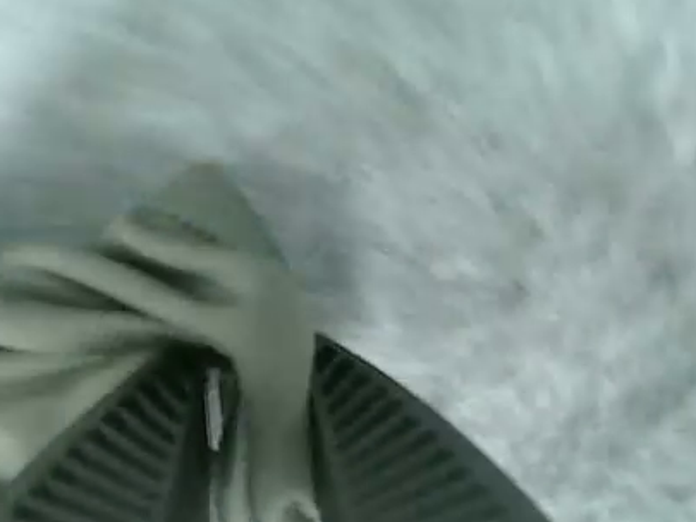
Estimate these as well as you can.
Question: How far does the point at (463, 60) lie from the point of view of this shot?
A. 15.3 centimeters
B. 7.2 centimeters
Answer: A.

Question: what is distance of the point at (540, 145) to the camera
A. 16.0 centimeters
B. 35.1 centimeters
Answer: A.

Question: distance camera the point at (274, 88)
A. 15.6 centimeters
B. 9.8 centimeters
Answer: A.

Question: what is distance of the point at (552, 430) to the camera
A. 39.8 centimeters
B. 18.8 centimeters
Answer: B.

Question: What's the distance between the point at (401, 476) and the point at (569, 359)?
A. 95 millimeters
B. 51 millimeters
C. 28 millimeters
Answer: A.

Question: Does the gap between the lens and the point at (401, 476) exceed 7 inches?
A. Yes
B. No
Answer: B.

